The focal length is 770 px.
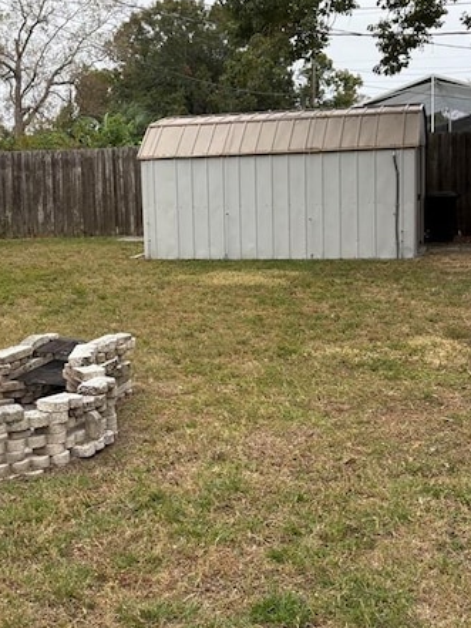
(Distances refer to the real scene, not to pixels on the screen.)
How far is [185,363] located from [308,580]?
2911 mm

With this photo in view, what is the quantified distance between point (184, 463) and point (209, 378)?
143 centimetres

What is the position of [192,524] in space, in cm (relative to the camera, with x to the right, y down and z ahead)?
(-17, 84, 311)

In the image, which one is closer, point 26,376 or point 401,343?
point 26,376

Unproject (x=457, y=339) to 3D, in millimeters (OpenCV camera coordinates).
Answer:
(1657, 187, 6066)

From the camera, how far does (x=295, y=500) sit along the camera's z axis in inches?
131

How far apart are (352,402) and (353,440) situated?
2.04 ft

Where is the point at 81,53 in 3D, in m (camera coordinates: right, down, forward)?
(-5.61, -9.52, 27.51)

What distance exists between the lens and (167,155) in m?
10.9

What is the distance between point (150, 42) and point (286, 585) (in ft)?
113

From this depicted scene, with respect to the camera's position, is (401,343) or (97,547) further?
(401,343)

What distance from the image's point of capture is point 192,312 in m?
7.27

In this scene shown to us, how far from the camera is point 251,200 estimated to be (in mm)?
10781

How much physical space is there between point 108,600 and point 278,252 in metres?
8.43

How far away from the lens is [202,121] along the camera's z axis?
11336 mm

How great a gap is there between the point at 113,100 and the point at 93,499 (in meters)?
31.3

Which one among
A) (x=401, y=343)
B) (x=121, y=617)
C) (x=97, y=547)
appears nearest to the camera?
(x=121, y=617)

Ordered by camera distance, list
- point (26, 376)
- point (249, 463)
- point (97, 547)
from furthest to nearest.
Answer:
point (26, 376) → point (249, 463) → point (97, 547)

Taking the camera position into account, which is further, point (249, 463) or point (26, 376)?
point (26, 376)

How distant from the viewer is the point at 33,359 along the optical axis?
186 inches

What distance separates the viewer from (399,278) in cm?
894

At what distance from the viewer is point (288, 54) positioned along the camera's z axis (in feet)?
32.7

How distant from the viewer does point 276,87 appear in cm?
3755
